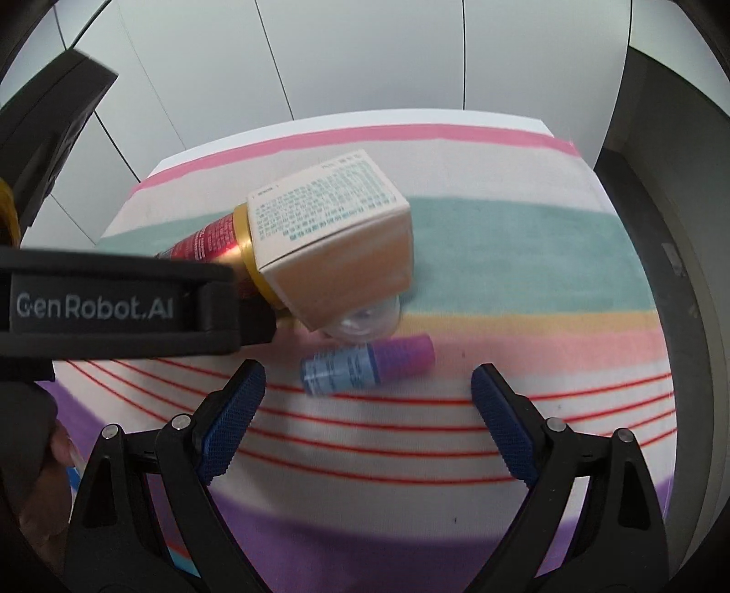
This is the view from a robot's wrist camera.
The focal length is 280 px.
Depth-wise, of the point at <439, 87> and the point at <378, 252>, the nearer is the point at <378, 252>.
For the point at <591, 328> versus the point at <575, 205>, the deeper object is the point at <575, 205>.
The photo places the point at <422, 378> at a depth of 12.0 centimeters.
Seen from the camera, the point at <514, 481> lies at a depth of 8.8 centimeters.
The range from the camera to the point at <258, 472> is 10.5 centimeters.
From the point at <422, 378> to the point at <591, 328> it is 9.9 centimeters.
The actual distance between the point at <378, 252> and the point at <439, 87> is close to 67.5 centimeters.
